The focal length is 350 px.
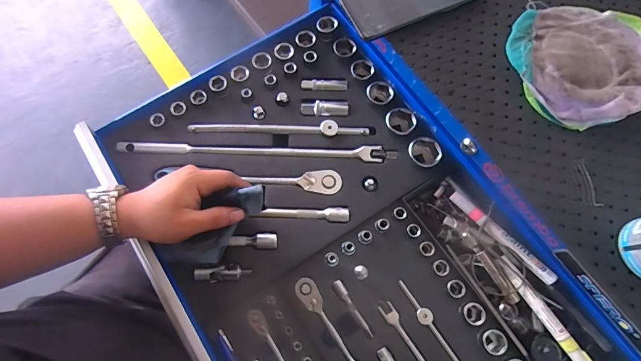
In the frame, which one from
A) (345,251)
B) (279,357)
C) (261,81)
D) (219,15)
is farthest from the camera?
(219,15)

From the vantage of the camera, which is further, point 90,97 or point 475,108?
point 90,97

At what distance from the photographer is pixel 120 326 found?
357mm

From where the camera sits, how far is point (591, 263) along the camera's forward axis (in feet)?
1.218

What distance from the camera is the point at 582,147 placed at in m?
0.403

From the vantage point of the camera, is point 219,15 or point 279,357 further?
point 219,15

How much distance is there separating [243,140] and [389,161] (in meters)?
0.200

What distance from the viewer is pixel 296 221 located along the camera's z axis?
1.476 ft

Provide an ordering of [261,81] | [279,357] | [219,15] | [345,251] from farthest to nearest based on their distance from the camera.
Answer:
[219,15]
[261,81]
[345,251]
[279,357]

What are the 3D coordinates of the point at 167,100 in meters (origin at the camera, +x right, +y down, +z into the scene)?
(-0.214, -0.112, 0.480)

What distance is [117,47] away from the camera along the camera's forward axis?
163.1 cm

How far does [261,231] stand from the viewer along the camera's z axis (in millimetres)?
442

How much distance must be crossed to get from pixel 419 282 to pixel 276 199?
203 mm

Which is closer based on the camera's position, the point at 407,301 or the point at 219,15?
the point at 407,301

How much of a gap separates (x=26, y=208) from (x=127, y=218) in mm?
100

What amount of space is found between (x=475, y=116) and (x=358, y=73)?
6.93 inches

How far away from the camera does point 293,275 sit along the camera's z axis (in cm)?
42.7

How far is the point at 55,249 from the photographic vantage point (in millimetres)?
354

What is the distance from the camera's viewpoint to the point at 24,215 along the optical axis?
336 mm

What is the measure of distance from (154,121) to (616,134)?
0.552 meters

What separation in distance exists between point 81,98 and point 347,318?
1.673m

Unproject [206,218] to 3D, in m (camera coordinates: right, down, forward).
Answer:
(-0.119, 0.040, 0.361)

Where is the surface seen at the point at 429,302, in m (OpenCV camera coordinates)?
(0.125, 0.143, 0.425)
